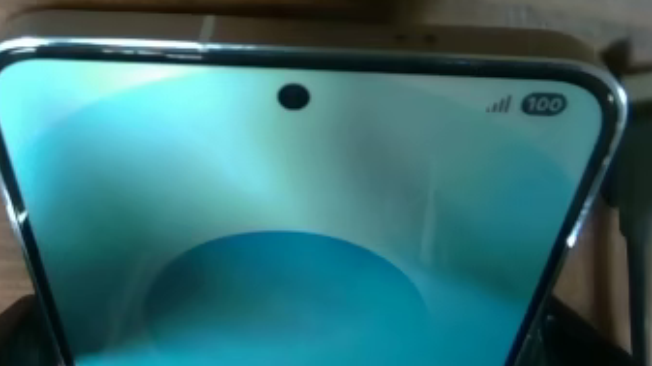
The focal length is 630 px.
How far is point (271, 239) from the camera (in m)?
0.074
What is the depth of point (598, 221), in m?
0.120
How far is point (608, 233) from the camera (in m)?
0.123
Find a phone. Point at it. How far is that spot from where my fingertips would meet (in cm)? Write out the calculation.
Where the fingertips would meet: at (280, 328), depth ≈ 9.5 cm
Phone: at (298, 188), depth ≈ 7.0 cm
Ahead = object depth − fingertip depth = 7.0 − 9.5 = -2.5 cm
Right of the fingertips ≈ 0.2 cm
Down from the fingertips ≈ -2.5 cm
Distance = √(ahead² + right² + down²) = √((-2.5)² + 0.2² + (-2.5)²) = 3.5 cm
